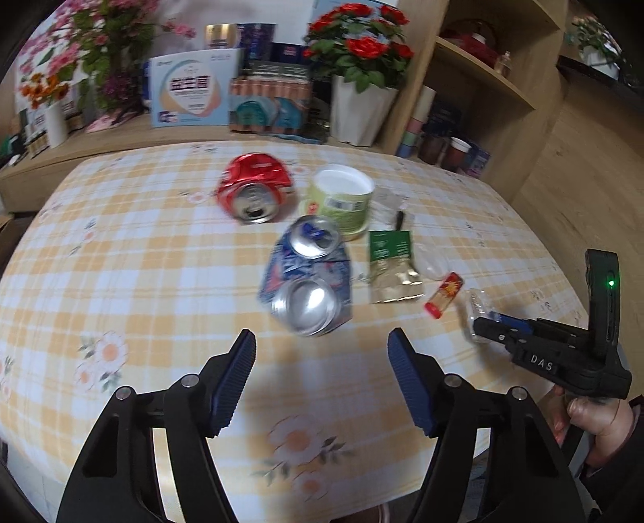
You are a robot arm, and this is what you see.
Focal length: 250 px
Input: Work out how far the yellow-and-white checked tablecloth seen at (133, 262) is from the camera's viewpoint. Measure in mm. Answer in JSON.
Output: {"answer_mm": 212}
Input: what is distance of point (339, 117) to the camera
Measure in mm. Answer in JSON.
Output: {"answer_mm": 567}
Input: Is point (312, 310) set back farther from the camera than point (227, 88)? Answer in JSON.
Output: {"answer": false}
Input: Can you tell if point (293, 327) is more than 340 mm away from the camera? Answer in JSON.
Output: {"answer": false}
Input: what is distance of point (245, 193) to the camera
Measure in mm. Answer in JSON.
Output: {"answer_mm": 253}
Input: What's the distance to point (260, 327) from the camera position (mm)? Answer in JSON.
Output: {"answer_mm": 203}
